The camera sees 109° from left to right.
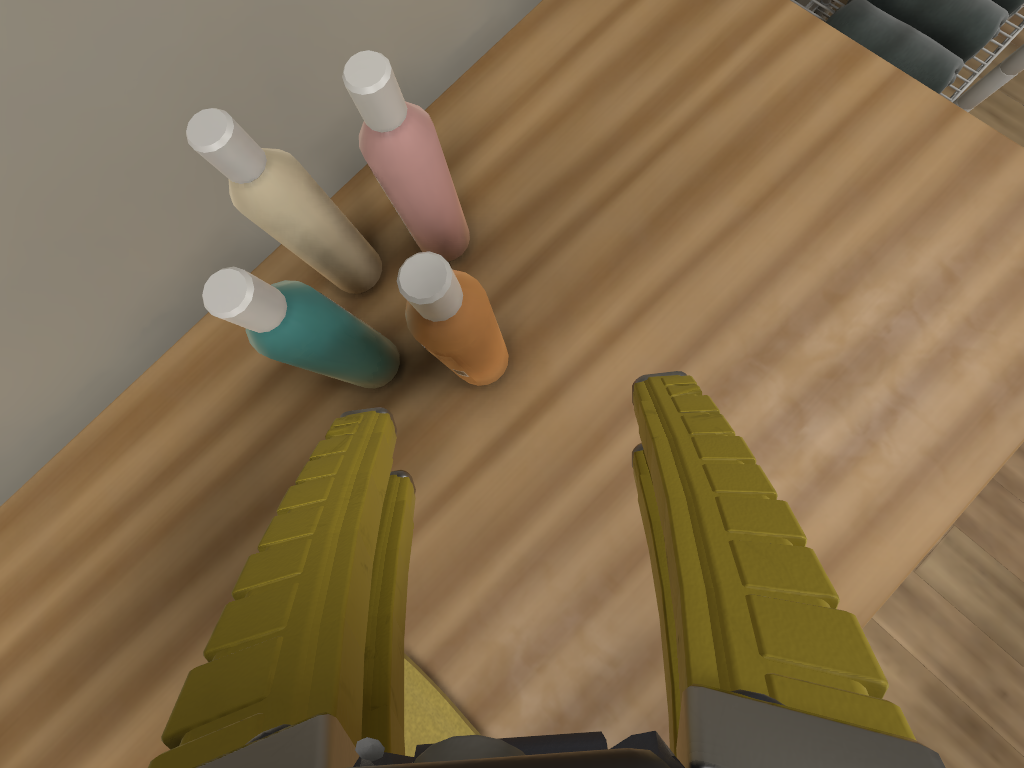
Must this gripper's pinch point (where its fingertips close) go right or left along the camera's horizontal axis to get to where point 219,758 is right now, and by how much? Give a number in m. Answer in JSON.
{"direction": "left", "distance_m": 0.039}

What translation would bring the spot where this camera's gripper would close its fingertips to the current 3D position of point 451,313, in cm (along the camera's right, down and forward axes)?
(-3.3, -6.0, 4.8)

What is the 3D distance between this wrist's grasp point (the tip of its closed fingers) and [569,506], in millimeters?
193

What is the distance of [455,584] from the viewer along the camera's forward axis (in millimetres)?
311

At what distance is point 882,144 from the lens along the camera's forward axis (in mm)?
342

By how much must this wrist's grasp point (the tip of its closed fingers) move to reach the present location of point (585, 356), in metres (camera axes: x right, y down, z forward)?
(0.064, -0.048, 0.187)

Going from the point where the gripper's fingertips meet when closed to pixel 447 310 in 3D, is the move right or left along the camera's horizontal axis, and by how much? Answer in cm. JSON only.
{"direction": "left", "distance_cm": 3.5}

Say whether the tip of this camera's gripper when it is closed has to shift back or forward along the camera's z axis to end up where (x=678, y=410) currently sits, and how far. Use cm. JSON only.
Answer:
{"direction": "back", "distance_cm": 3.6}

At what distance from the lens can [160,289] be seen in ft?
1.150

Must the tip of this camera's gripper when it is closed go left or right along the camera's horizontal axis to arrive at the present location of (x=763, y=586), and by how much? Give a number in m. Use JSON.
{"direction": "right", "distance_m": 0.039}

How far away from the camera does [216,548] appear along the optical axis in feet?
1.084

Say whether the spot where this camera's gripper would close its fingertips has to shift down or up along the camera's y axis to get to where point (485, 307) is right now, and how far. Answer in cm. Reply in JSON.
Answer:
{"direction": "up", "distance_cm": 6.7}

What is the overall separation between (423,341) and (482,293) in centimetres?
4.4

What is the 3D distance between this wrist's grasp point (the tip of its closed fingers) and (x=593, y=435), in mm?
190

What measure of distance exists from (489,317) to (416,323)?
0.042 m

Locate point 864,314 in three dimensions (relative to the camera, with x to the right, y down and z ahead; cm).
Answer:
(30.5, -6.0, 32.0)

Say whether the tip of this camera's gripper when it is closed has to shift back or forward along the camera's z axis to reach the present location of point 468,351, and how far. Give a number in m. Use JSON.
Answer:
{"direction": "forward", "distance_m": 0.079}

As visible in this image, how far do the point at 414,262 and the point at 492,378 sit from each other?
15.3 centimetres

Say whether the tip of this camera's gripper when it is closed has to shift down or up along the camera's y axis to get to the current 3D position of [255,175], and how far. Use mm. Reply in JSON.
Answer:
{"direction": "up", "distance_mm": 146}

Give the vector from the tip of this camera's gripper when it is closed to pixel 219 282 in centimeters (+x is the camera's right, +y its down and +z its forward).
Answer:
(-14.5, -7.3, 3.6)
